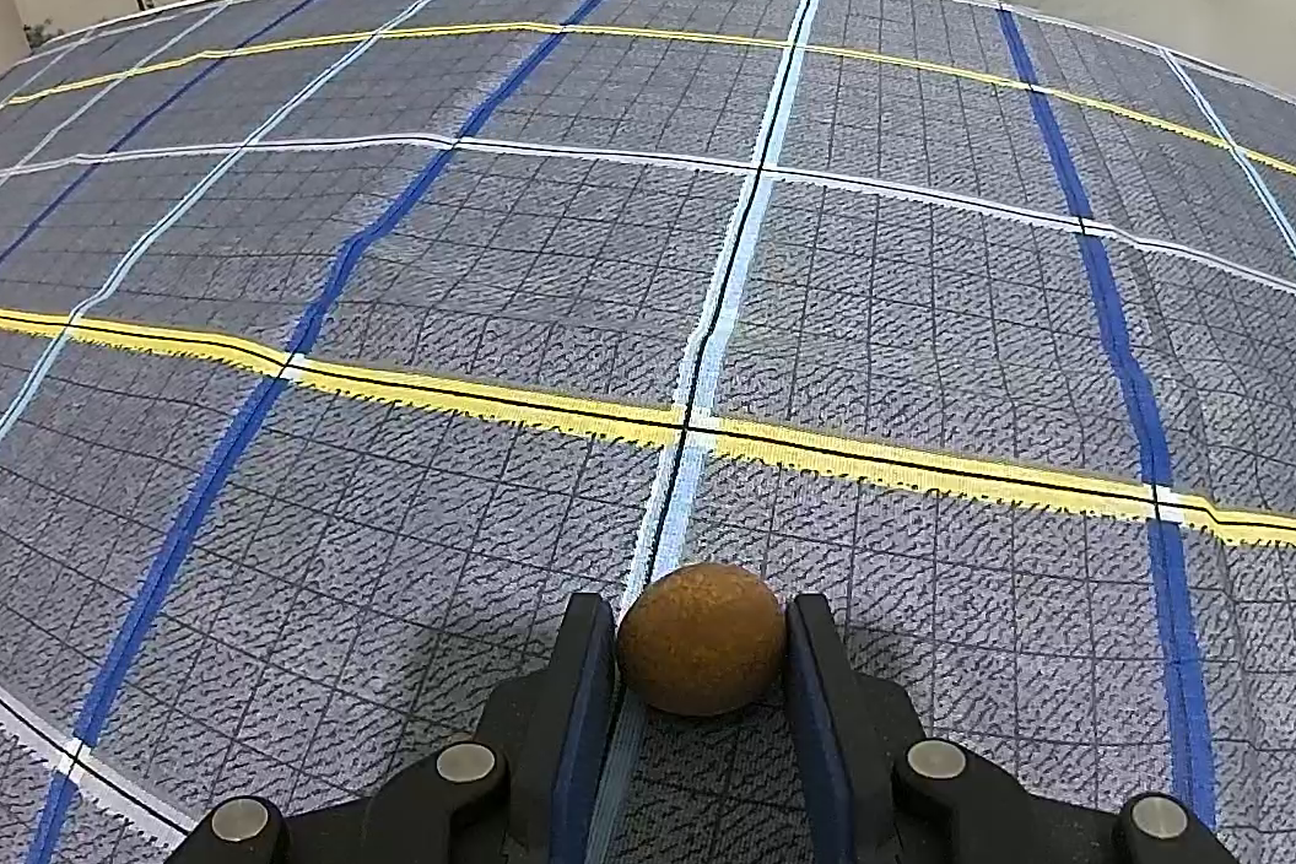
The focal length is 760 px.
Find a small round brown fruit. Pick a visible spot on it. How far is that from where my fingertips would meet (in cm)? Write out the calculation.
Where the fingertips would meet: at (695, 634), depth ≈ 12.9 cm
Small round brown fruit: at (700, 642), depth ≈ 10.5 cm
Ahead = object depth − fingertip depth = 10.5 − 12.9 = -2.4 cm
Right of the fingertips ≈ 0.0 cm
Down from the fingertips ≈ -0.6 cm
Total distance = √(ahead² + right² + down²) = √((-2.4)² + 0.0² + (-0.6)²) = 2.5 cm
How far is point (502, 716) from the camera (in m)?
0.085
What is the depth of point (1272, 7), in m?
0.456
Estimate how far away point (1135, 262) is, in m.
0.197
